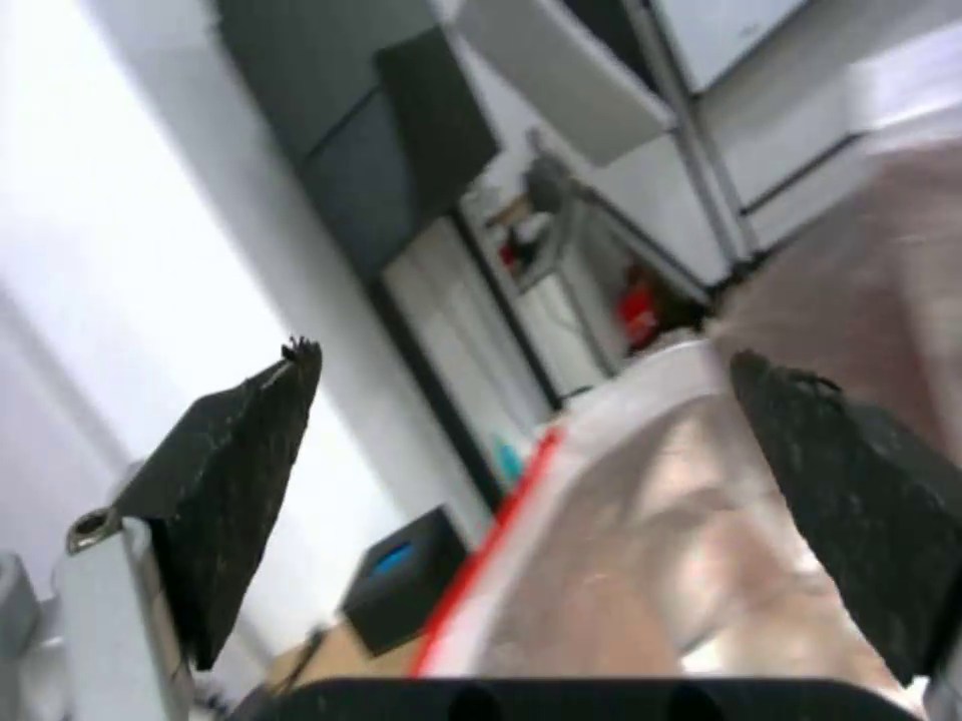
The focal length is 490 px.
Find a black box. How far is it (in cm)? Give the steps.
Location: (406, 572)
Opposite edges: (381, 540), (427, 617)
Apparent size = √((427 - 381)² + (617 - 540)²) = 90 px
Real size ≈ 15.8 cm
Depth = focal length × real size / apparent size = 490 × 15.8 / 90 = 86.0 cm
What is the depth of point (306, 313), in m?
0.890
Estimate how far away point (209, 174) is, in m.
0.809
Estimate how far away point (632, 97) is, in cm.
147.0
